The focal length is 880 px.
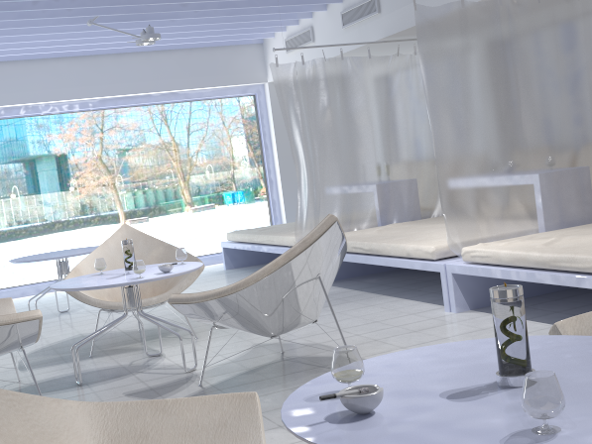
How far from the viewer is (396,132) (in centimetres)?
770

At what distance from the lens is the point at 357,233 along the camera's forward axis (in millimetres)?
6951

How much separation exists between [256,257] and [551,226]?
4428 mm

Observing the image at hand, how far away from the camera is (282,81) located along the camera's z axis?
7.27 m

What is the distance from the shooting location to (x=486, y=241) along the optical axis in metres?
5.42

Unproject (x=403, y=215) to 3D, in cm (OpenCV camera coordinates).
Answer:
(94, -6, 772)

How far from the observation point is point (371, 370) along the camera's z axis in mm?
1930

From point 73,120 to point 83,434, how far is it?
31.3 ft

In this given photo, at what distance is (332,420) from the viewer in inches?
62.7

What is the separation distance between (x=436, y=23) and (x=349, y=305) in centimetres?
199

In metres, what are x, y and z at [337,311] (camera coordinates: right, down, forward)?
(0.28, 0.60, 5.87)

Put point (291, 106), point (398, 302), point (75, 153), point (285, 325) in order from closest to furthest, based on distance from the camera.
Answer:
point (285, 325) < point (398, 302) < point (291, 106) < point (75, 153)

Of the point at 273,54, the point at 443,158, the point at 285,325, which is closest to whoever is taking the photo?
the point at 285,325

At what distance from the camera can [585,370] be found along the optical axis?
1705mm

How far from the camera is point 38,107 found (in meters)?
9.35

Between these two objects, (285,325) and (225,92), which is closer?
(285,325)

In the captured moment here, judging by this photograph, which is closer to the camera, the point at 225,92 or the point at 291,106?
the point at 291,106

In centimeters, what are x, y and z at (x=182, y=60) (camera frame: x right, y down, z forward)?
(-126, -180, 981)

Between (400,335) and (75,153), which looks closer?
(400,335)

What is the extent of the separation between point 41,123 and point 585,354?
32.8 ft

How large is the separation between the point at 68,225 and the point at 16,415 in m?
9.45

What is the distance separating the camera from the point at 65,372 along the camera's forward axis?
16.5 feet

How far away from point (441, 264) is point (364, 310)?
0.71m
